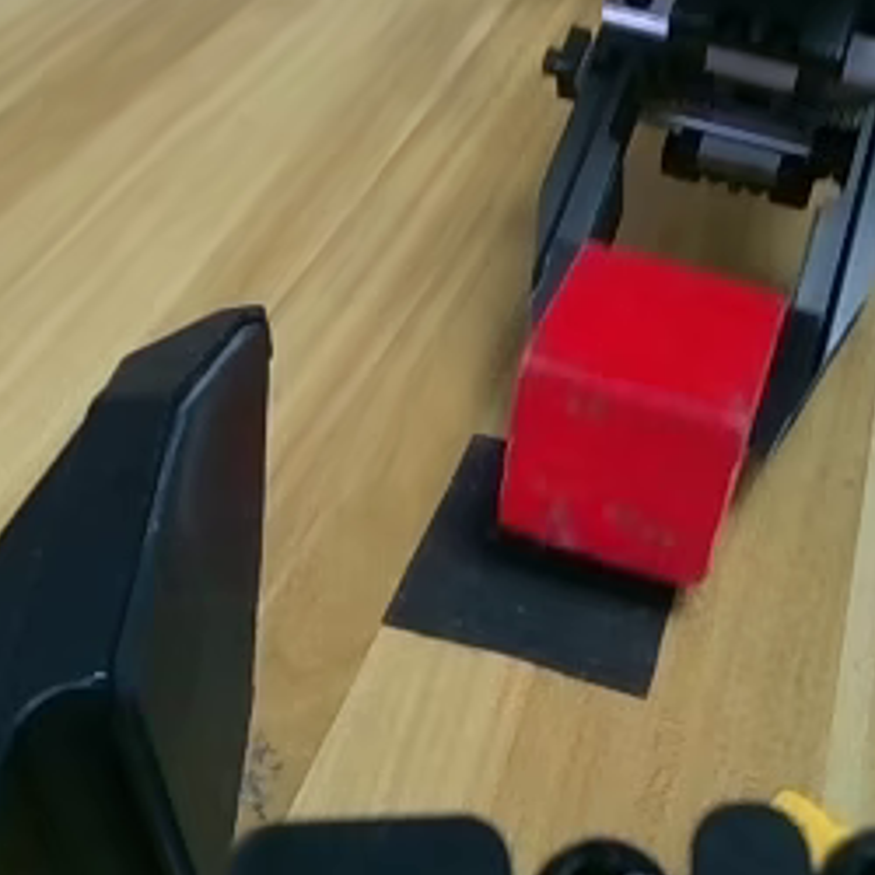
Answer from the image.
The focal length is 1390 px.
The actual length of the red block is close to 5.8 cm.
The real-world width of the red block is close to 4.0 cm.
